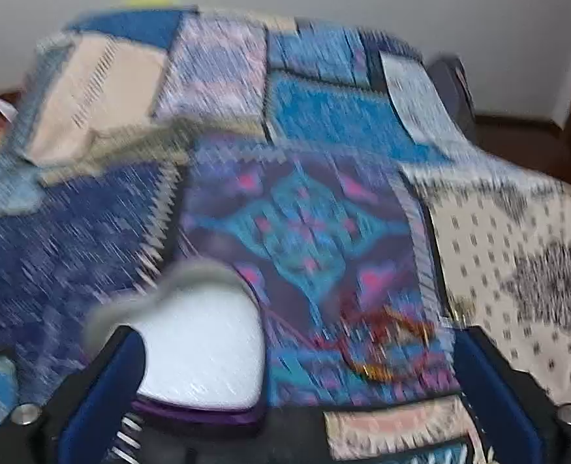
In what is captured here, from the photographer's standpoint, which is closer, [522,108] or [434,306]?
[434,306]

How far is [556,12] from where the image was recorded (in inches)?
56.32

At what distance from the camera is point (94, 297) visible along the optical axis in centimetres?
23.6

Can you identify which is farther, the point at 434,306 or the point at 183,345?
the point at 434,306

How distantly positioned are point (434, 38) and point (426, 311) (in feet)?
5.24

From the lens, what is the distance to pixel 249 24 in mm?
720

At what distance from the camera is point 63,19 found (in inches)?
45.76

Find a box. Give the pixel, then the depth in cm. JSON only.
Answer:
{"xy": [207, 355], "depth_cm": 19.4}

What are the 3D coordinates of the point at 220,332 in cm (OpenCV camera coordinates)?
(-3.4, 5.3, 20.6)

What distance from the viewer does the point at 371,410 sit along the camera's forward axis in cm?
21.1

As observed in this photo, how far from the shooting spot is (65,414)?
70 millimetres

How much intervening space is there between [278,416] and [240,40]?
672 mm

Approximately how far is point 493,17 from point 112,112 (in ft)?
5.56

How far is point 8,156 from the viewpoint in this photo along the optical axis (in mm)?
430

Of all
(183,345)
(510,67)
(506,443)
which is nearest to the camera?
(506,443)

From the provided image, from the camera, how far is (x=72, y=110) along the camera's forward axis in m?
0.50

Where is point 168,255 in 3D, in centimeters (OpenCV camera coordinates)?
(-8.0, 1.6, 26.7)

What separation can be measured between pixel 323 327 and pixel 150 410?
12.3 centimetres
